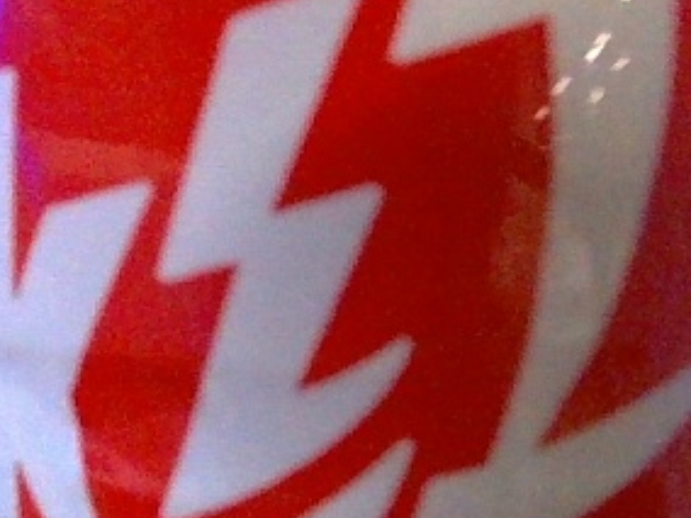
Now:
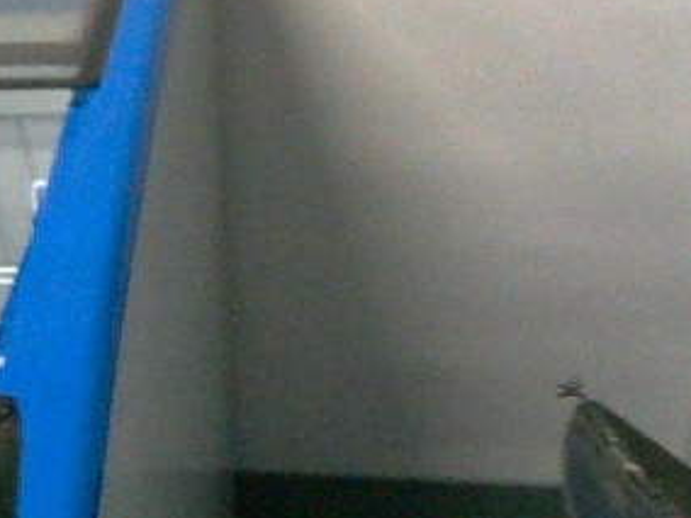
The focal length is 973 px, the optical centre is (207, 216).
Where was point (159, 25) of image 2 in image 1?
out of view
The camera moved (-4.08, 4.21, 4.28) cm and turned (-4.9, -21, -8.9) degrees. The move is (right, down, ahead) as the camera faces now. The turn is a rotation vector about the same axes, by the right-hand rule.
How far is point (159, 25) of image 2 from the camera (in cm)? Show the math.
Match in image 1: out of view, so can't triangulate
Estimated depth: about 50.0 cm
